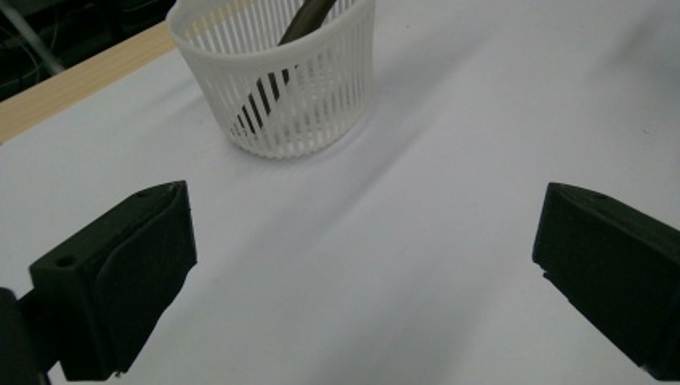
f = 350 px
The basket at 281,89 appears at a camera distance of 20 cm.
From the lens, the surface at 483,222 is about 22 cm away.
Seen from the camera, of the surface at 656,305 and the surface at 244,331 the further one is the surface at 244,331.
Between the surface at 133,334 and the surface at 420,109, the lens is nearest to the surface at 133,334.
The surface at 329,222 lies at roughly 22 cm from the camera.
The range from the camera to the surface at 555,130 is 26 cm.
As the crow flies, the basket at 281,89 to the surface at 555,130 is 20 cm.
